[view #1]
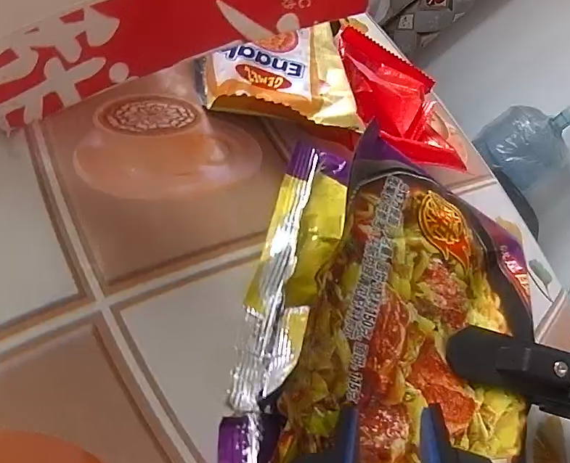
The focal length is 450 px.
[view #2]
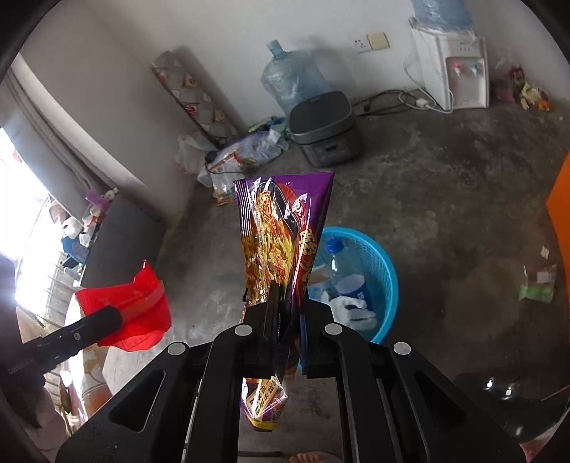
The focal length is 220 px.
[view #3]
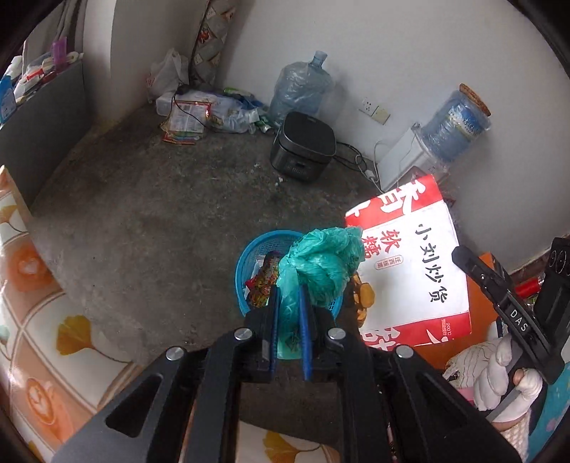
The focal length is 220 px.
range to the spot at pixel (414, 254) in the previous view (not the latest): 0.466 m
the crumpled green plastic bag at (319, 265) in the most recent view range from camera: 0.140 m
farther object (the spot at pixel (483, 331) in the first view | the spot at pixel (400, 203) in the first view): The spot at pixel (400, 203) in the first view
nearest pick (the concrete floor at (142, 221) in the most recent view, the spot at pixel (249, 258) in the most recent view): The spot at pixel (249, 258) in the most recent view
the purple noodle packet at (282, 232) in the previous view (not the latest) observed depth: 0.102 m
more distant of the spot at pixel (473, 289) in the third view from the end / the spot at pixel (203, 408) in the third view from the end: The spot at pixel (473, 289) in the third view from the end
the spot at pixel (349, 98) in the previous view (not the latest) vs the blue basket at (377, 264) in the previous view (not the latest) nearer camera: The blue basket at (377, 264) in the previous view (not the latest)
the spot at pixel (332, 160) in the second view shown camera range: 0.705 m
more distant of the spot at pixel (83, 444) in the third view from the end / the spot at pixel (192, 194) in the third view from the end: The spot at pixel (192, 194) in the third view from the end
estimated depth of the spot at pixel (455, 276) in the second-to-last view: 0.389 m
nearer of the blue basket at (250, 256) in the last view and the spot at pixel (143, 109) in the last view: The blue basket at (250, 256) in the last view
